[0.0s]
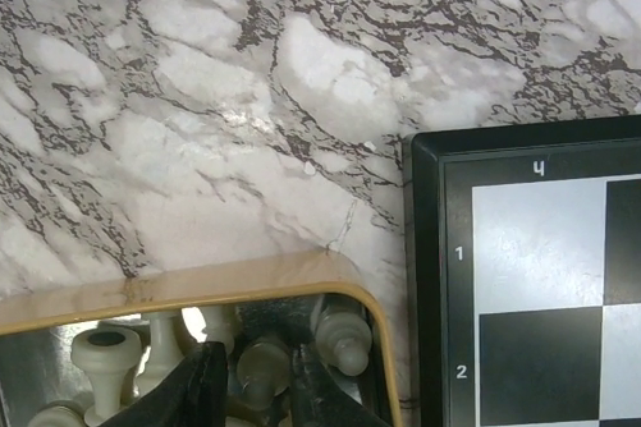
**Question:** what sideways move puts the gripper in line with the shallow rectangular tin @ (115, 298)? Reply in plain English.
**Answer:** 1.2 inches left, approximately.

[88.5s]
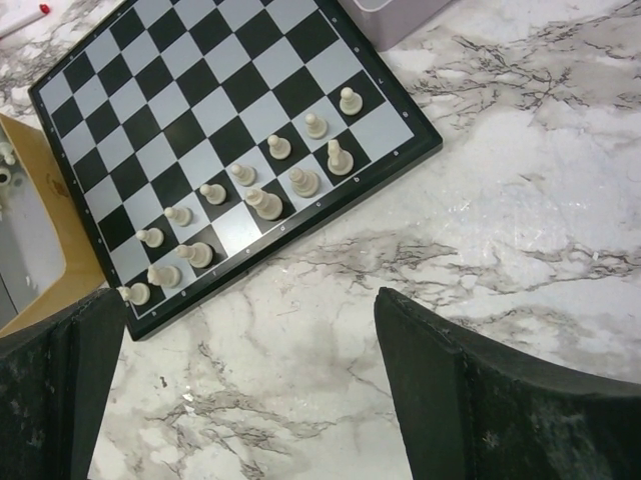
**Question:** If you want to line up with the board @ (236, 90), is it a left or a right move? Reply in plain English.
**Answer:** Left, as far as I can tell.

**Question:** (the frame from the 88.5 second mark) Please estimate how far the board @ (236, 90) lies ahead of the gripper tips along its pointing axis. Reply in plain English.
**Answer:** Close to 9.3 inches.

